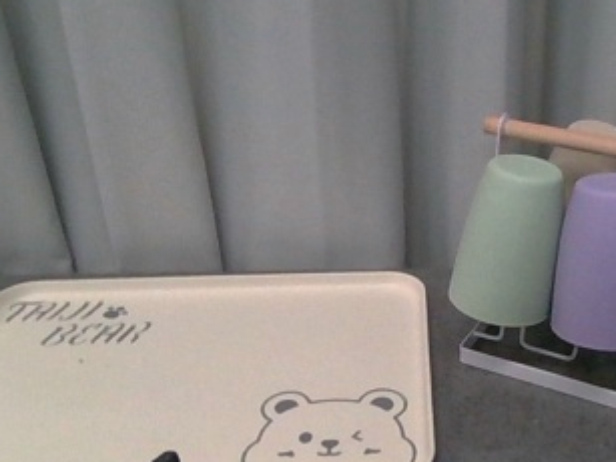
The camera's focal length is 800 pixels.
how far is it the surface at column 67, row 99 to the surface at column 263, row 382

About 31.0 cm.

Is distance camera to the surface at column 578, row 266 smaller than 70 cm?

yes

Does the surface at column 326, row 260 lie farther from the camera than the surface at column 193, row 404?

yes

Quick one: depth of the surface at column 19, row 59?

I'd estimate 73.5 cm.

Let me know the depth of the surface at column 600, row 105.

Approximately 67.9 cm.

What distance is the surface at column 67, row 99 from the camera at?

It's 73.8 cm away.

